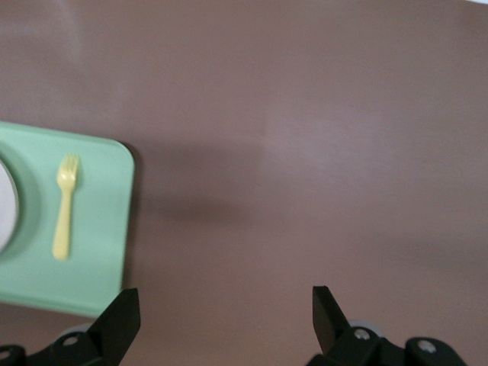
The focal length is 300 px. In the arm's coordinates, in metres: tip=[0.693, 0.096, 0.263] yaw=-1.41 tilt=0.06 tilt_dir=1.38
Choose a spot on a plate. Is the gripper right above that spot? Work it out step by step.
Plate: at (9, 203)
Where the gripper would land: (246, 208)
Error right in the image ≈ -0.351 m
Error up in the image ≈ 0.008 m
Image right, in the arm's axes = (cos(yaw), sin(yaw)) = (cos(-1.41), sin(-1.41)) = (0.160, -0.987)
Image up, in the arm's axes = (-sin(yaw), cos(yaw)) = (0.987, 0.160)
Move = error right · image right + error up · image up = -0.351 · (0.160, -0.987) + 0.008 · (0.987, 0.160) = (-0.048, 0.348) m
Goal = tip + move = (0.693, 0.096) + (-0.048, 0.348) = (0.645, 0.444) m
Distance to move = √((-0.048)² + 0.348²) = 0.351 m
Lined up (within 0.02 m)? 0.351 ≥ 0.02, so no
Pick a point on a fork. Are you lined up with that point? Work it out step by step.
Fork: at (69, 168)
Where the gripper would land: (246, 208)
Error right in the image ≈ -0.257 m
Error up in the image ≈ 0.060 m
Image right, in the arm's axes = (cos(yaw), sin(yaw)) = (cos(-1.41), sin(-1.41)) = (0.160, -0.987)
Image up, in the arm's axes = (-sin(yaw), cos(yaw)) = (0.987, 0.160)
Move = error right · image right + error up · image up = -0.257 · (0.160, -0.987) + 0.060 · (0.987, 0.160) = (0.018, 0.263) m
Goal = tip + move = (0.693, 0.096) + (0.018, 0.263) = (0.711, 0.359) m
Distance to move = √(0.018² + 0.263²) = 0.264 m
Lined up (within 0.02 m)? 0.264 ≥ 0.02, so no
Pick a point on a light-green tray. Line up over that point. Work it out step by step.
Light-green tray: at (80, 285)
Where the gripper would land: (246, 208)
Error right in the image ≈ -0.254 m
Error up in the image ≈ -0.118 m
Image right, in the arm's axes = (cos(yaw), sin(yaw)) = (cos(-1.41), sin(-1.41)) = (0.160, -0.987)
Image up, in the arm's axes = (-sin(yaw), cos(yaw)) = (0.987, 0.160)
Move = error right · image right + error up · image up = -0.254 · (0.160, -0.987) + (-0.118) · (0.987, 0.160) = (-0.157, 0.232) m
Goal = tip + move = (0.693, 0.096) + (-0.157, 0.232) = (0.536, 0.328) m
Distance to move = √((-0.157)² + 0.232²) = 0.280 m
Lined up before moving (within 0.02 m)? 0.280 ≥ 0.02, so no
